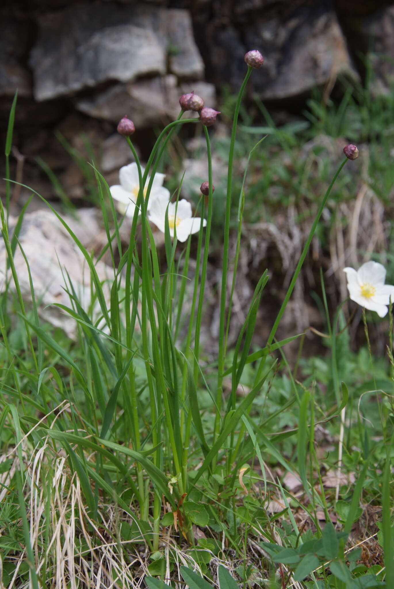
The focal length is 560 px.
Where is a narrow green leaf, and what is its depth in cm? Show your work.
Location: (231, 424)
Endpoints: (193, 481), (275, 361)
Apparent span = √((275 − 193)² + (481 − 361)²) = 145 px
Actual span ≈ 11.3 cm
Distance from the camera = focal length × actual span ÷ apparent span = 560 × 11.3 ÷ 145 = 43.6 cm
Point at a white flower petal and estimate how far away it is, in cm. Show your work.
Location: (371, 305)
Endpoints: (350, 297), (386, 312)
Apparent span = √((386 − 350)² + (312 − 297)²) = 39 px
Actual span ≈ 3.6 cm
Distance from the camera = focal length × actual span ÷ apparent span = 560 × 3.6 ÷ 39 = 51.7 cm
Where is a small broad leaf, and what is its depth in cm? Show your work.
Location: (330, 541)
Endpoints: (328, 521), (332, 559)
Apparent span = √((332 − 328)² + (559 − 521)²) = 38 px
Actual span ≈ 2.6 cm
Distance from the camera = focal length × actual span ÷ apparent span = 560 × 2.6 ÷ 38 = 38.3 cm
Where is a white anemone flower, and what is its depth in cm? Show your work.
Location: (133, 188)
Endpoints: (111, 193), (162, 185)
Apparent span = √((162 − 111)² + (193 − 185)²) = 52 px
Actual span ≈ 4.9 cm
Distance from the camera = focal length × actual span ÷ apparent span = 560 × 4.9 ÷ 52 = 52.8 cm
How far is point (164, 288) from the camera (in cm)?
45.7
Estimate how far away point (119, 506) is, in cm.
46.1
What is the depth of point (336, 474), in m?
0.55
